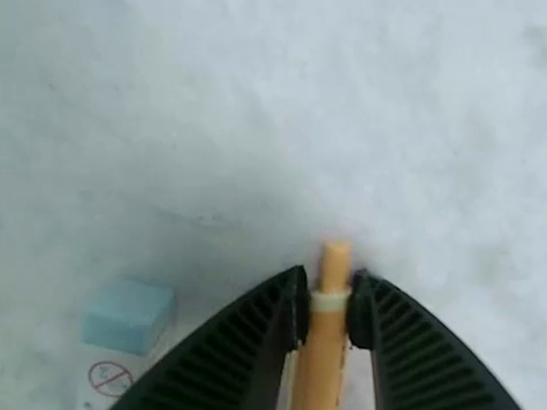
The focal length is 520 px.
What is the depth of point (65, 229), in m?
0.137
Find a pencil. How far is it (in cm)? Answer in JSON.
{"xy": [328, 325], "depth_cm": 12.8}
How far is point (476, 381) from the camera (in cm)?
9.3
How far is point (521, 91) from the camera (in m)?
0.118
